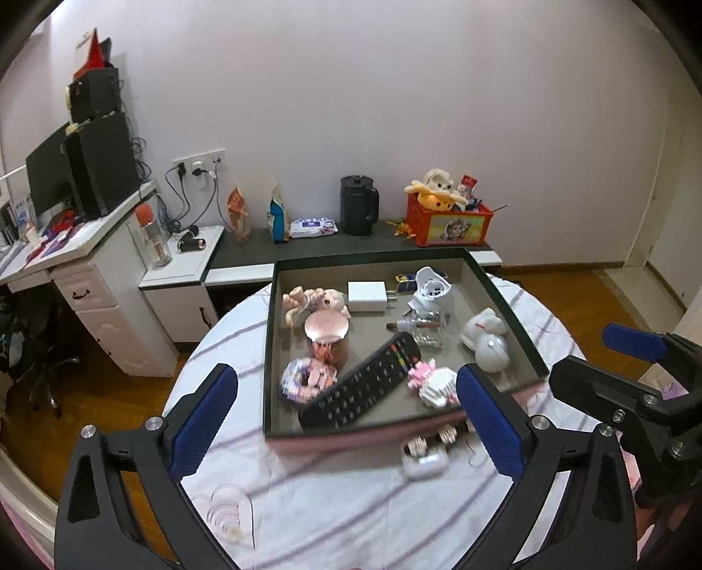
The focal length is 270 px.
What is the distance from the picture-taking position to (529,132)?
949 millimetres

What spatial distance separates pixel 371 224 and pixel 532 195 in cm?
99.2

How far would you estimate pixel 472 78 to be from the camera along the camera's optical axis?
79.4cm

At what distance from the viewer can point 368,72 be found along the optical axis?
786 millimetres

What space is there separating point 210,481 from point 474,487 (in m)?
0.250

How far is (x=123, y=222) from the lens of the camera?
2.403 feet

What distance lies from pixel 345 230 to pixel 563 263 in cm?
172.3

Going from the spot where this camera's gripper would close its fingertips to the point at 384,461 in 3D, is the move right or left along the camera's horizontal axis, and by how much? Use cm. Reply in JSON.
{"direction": "right", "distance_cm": 3.7}

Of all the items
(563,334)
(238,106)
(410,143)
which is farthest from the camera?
(410,143)

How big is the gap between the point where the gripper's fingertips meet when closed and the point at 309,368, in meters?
0.147

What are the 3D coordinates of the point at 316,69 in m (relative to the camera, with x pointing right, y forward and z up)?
(-0.106, 0.761, 0.819)

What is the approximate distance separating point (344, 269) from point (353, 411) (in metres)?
0.197

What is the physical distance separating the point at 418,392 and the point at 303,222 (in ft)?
3.283

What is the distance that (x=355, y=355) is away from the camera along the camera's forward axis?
0.303m

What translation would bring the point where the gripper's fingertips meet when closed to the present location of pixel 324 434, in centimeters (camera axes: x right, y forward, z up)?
(-1.5, 5.9, -8.0)

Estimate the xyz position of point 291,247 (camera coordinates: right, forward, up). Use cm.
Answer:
(-20.5, 103.6, 15.7)

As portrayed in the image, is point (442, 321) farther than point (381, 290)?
No

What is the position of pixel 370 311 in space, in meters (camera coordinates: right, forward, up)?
(0.033, 0.350, -0.030)

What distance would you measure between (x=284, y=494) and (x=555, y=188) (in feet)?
5.918

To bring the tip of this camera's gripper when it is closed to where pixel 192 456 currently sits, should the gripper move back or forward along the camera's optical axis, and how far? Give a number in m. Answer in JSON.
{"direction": "back", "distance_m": 0.067}

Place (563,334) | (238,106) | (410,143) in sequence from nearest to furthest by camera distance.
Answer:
(563,334) → (238,106) → (410,143)

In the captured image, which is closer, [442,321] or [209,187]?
[442,321]

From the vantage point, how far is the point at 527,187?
3.791ft

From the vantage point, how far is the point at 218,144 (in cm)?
90.2

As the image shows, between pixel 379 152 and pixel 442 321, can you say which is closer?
pixel 442 321

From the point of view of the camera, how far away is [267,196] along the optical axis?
1082 mm

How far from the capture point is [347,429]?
0.190 m
